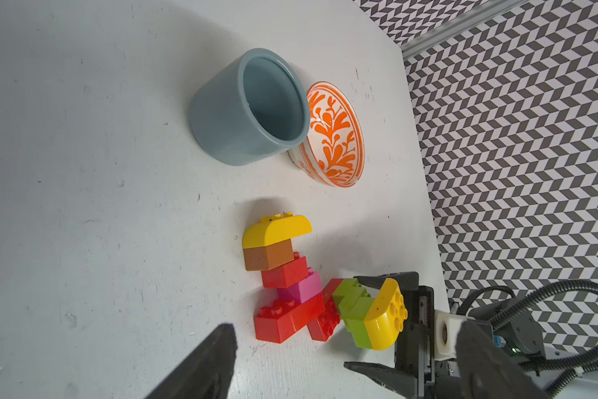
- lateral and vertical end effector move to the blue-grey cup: left by 6.1cm, up by 3.4cm
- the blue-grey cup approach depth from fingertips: 13.0cm
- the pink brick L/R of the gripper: left
